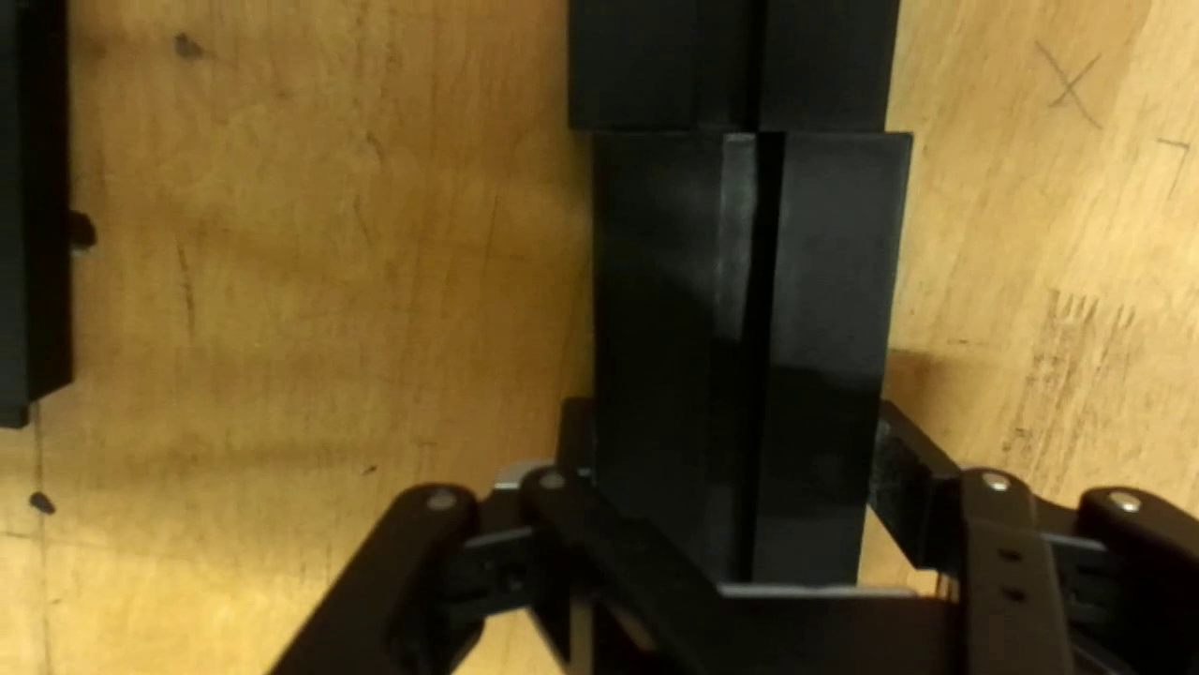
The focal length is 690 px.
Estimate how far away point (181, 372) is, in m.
0.162
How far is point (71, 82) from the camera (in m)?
0.144
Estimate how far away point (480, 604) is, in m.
0.114
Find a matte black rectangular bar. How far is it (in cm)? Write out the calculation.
Position in the image: (843, 167)
Edge pixels: (769, 350), (883, 363)
Apparent span = √((883 − 769)² + (363 − 350)²) = 115 px
Actual span ≈ 2.4 cm
Depth = focal length × actual span ÷ apparent span = 690 × 2.4 ÷ 115 = 14.4 cm
